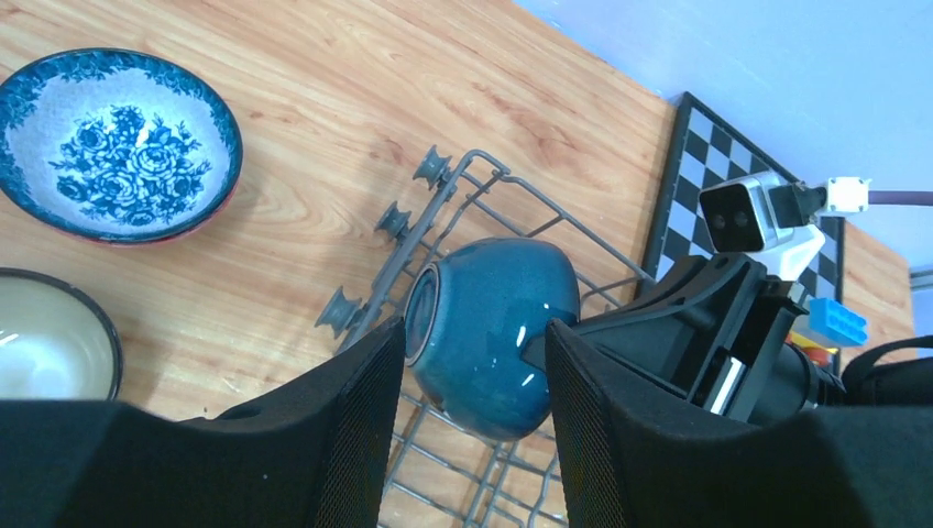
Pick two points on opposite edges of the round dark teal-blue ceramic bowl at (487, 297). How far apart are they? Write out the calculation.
Real span ≈ 10.3 cm
Edge pixels: (458, 424), (515, 237)
Span in the image = √((515 − 458)² + (424 − 237)²) = 195 px
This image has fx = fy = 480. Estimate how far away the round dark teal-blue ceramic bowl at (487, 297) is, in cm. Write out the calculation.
Depth = focal length × real span / span in the image = 480 × 10.3 / 195 = 25.4 cm
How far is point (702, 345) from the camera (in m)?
0.231
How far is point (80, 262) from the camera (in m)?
0.301
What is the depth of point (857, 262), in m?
0.692
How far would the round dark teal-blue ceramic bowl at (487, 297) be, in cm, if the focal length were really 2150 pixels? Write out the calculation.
Depth = focal length × real span / span in the image = 2150 × 10.3 / 195 = 113.6 cm
